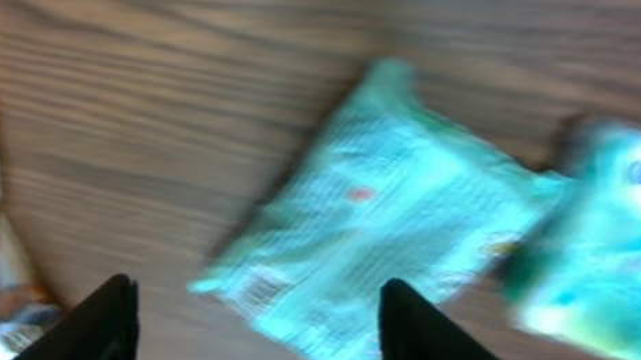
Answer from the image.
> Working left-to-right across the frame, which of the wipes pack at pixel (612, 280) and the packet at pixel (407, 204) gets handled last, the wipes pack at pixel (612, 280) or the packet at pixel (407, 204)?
The wipes pack.
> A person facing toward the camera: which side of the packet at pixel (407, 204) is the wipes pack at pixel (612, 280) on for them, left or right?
Left.
